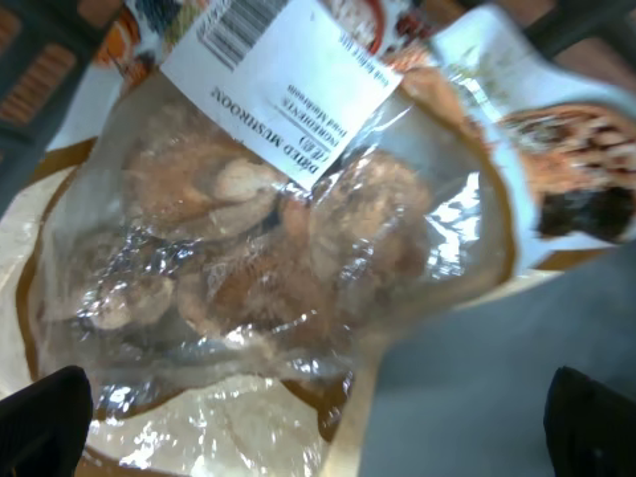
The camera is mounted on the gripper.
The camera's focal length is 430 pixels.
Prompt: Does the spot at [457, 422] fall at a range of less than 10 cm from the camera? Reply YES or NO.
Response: NO

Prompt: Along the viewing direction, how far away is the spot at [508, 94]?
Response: 8.5 cm

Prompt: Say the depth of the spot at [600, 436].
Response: 7.2 cm

